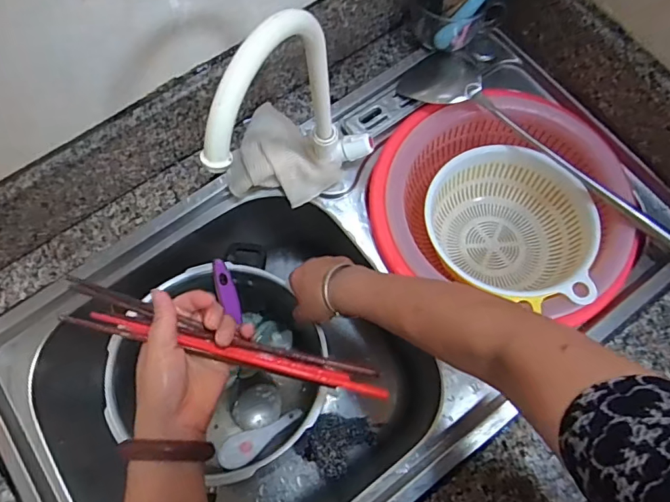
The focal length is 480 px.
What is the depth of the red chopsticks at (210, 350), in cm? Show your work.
Opposite edges: (67, 317), (389, 396)
Actual size across the view ≈ 29.5 cm
Size in the image = sqrt((389 - 67)^2 + (396 - 317)^2) = 332 px
Distance = focal length * actual size / size in the image = 480 * 29.5 / 332 = 42.7 cm
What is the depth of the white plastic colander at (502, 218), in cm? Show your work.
Opposite edges: (424, 225), (601, 225)
Actual size across the view ≈ 23.0 cm
Size in the image = 601 - 424 = 177 px
Distance = focal length * actual size / size in the image = 480 * 23.0 / 177 = 62.4 cm
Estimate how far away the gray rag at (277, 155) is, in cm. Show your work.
Opposite edges: (255, 111), (339, 181)
Actual size across the view ≈ 13.8 cm
Size in the image = sqrt((339 - 255)^2 + (181 - 111)^2) = 109 px
Distance = focal length * actual size / size in the image = 480 * 13.8 / 109 = 60.8 cm
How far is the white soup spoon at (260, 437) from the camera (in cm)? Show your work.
Opposite edges: (216, 457), (302, 414)
Actual size across the view ≈ 13.5 cm
Size in the image = sqrt((302 - 216)^2 + (457 - 414)^2) = 96 px
Distance = focal length * actual size / size in the image = 480 * 13.5 / 96 = 67.5 cm
